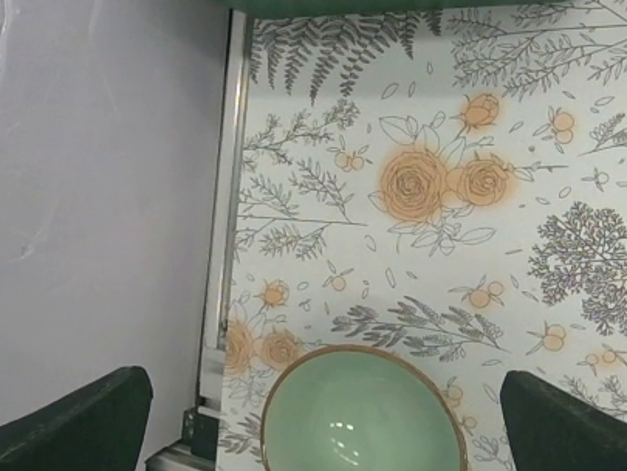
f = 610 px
Distance from the fingertips to the pale green bowl at pixel (364, 450): 9 in.
